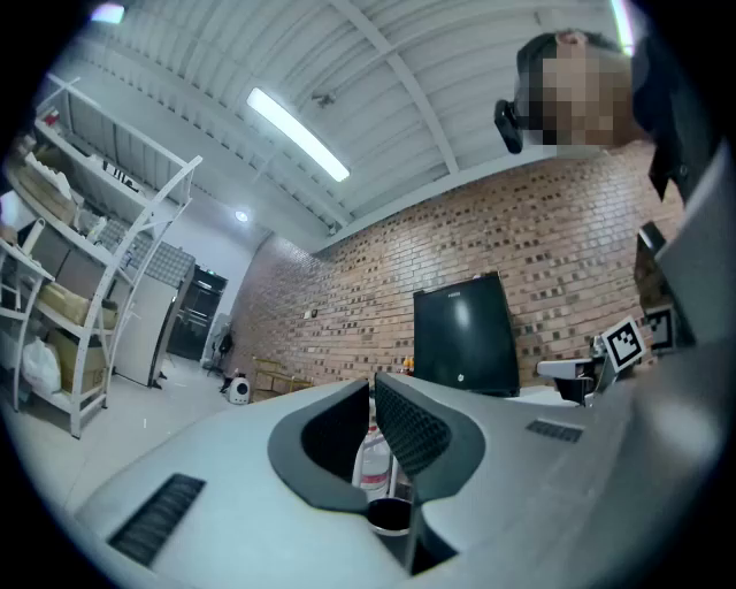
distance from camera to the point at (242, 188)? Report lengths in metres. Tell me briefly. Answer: Seen from the camera, the point at (242, 188) lies at a depth of 1.66m.
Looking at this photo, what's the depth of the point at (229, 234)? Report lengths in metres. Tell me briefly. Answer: The point at (229, 234) sits 4.49m from the camera.
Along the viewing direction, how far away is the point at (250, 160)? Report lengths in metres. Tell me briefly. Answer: The distance from the camera to the point at (250, 160) is 1.65m.
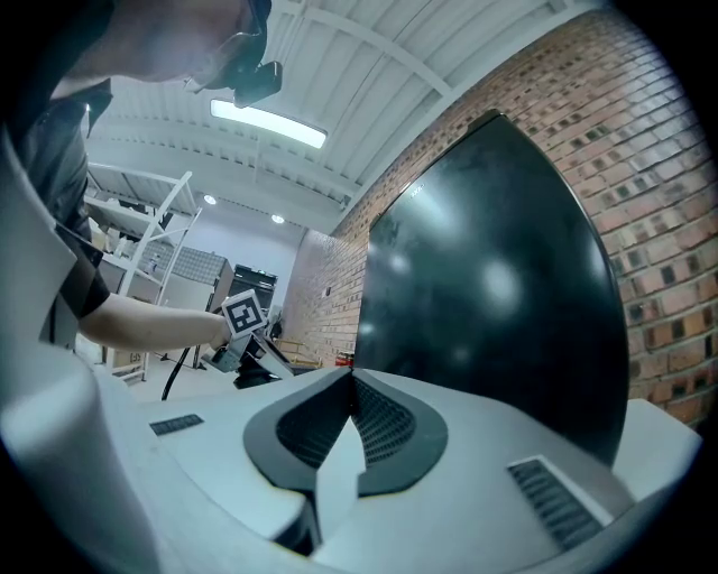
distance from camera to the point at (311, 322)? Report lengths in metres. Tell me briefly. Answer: Seen from the camera, the point at (311, 322) lies at a depth of 2.16m.
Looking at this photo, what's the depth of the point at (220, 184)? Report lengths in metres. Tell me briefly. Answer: The point at (220, 184) sits 1.80m from the camera.
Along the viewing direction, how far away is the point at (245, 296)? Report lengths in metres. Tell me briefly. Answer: The distance from the camera to the point at (245, 296) is 0.27m.
